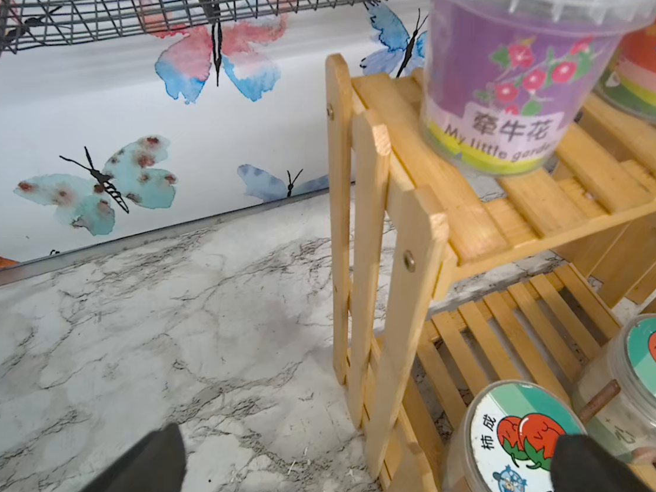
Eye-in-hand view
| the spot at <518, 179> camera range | 13.7cm |
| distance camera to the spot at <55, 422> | 37.1cm |
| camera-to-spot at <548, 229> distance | 12.5cm |
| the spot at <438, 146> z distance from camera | 14.2cm |
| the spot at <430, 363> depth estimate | 36.8cm |
